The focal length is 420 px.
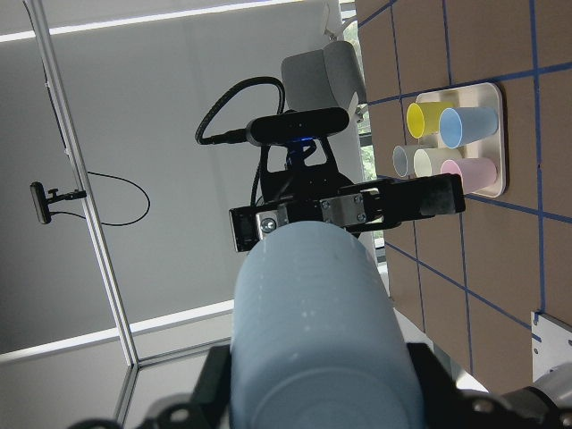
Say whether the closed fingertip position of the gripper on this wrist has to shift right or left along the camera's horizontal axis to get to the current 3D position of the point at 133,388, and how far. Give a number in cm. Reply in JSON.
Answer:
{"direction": "left", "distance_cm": 50.5}

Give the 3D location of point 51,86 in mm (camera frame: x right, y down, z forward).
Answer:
(-628, -346, 1103)

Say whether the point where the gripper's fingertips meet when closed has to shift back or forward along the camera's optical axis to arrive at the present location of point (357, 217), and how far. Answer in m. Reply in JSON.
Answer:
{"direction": "forward", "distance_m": 0.141}

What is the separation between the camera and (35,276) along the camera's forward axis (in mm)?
2246

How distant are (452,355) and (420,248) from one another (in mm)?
303

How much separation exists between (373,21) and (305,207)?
105.1 centimetres

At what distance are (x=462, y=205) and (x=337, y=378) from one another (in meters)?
0.162

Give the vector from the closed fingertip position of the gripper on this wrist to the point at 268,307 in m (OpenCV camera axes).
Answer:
(-0.019, -0.026, -0.015)

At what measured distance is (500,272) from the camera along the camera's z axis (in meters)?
0.864

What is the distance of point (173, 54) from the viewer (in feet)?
7.080

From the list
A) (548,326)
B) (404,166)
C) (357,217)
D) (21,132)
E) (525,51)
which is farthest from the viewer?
(21,132)

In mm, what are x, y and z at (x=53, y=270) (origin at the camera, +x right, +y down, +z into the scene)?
(-1269, 295, 2248)

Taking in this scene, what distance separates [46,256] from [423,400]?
8.198ft

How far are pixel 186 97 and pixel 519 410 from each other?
2.024m

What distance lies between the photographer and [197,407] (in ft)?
0.368

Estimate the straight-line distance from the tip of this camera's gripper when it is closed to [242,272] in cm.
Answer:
5.4

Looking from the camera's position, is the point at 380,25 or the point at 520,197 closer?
the point at 520,197

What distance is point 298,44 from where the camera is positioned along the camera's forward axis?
2.221 metres

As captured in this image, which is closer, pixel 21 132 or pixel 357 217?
pixel 357 217

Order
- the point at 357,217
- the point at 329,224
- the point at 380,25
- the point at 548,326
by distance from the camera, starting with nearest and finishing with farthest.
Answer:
the point at 329,224, the point at 357,217, the point at 548,326, the point at 380,25

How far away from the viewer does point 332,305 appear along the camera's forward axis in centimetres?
13.8

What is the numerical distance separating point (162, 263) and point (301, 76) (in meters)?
1.275

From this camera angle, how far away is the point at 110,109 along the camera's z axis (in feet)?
7.123

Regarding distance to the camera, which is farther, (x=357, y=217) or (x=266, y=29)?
(x=266, y=29)

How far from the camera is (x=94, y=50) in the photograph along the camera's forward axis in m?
2.113

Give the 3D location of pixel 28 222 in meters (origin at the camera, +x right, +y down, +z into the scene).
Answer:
(-1.368, 0.037, 2.189)

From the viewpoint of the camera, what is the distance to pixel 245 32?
2.181 metres
